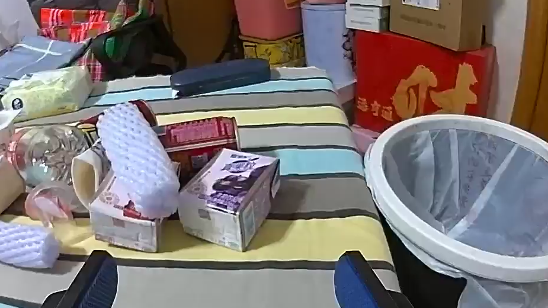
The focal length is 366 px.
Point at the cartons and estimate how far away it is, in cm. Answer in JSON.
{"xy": [232, 198], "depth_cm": 23.8}
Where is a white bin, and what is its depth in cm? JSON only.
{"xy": [482, 195], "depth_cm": 36.8}
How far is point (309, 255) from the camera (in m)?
0.23
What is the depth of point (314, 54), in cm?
111.0
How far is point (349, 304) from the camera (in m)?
0.10
